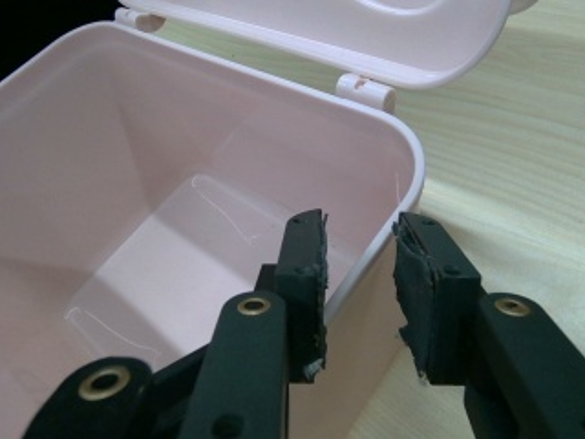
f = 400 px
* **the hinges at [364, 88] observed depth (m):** 0.160
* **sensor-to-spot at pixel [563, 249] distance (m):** 0.208
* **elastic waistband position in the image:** Can't see any elastic waistband.
